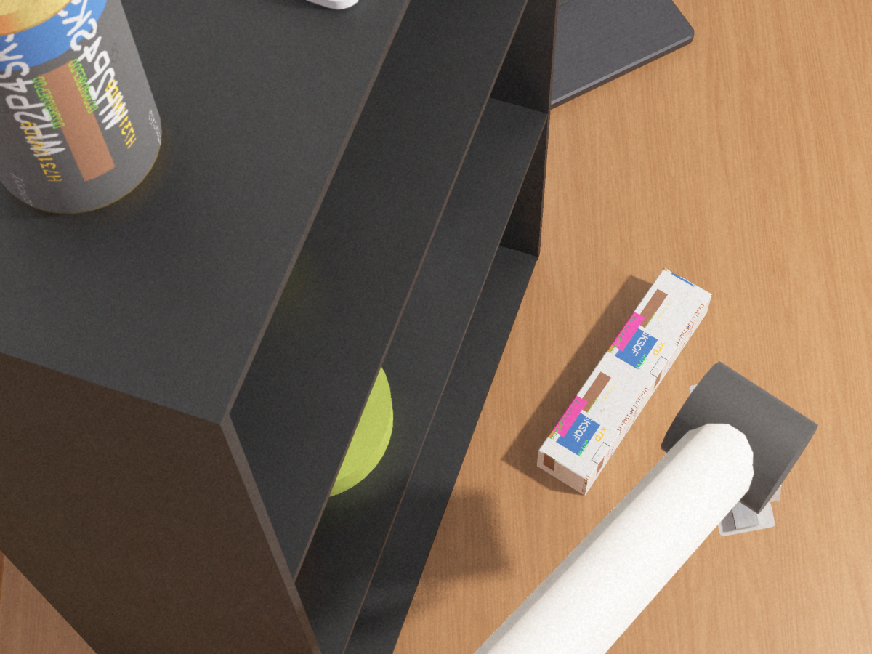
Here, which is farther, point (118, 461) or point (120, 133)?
point (118, 461)

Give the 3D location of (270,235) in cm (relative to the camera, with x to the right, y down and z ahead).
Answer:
(-6.2, -3.5, 59.5)

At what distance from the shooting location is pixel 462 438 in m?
1.27

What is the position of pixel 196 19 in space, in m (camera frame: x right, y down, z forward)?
(-0.097, -0.125, 0.638)

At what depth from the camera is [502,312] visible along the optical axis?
4.325ft

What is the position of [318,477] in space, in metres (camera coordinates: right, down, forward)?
(-0.059, 0.076, 0.789)

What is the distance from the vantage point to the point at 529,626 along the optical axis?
2.179ft

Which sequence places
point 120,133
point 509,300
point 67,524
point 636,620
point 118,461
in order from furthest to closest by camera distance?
point 509,300
point 636,620
point 67,524
point 118,461
point 120,133

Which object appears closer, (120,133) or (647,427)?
(120,133)

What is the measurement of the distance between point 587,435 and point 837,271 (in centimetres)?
27.5

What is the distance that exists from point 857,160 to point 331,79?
2.824ft

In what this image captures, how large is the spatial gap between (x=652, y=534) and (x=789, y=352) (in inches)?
24.69

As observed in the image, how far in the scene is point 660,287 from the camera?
4.235 ft

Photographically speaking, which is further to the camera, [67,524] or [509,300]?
[509,300]

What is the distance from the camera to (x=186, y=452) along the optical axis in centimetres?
60.9

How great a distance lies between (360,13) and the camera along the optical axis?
637 mm

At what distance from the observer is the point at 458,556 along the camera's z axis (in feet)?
4.06

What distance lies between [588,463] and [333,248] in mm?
447

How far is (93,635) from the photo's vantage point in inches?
42.83

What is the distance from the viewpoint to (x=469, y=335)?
1.31 metres

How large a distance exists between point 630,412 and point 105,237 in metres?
0.71

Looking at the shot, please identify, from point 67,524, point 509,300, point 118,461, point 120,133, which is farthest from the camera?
point 509,300

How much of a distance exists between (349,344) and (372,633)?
44.7cm
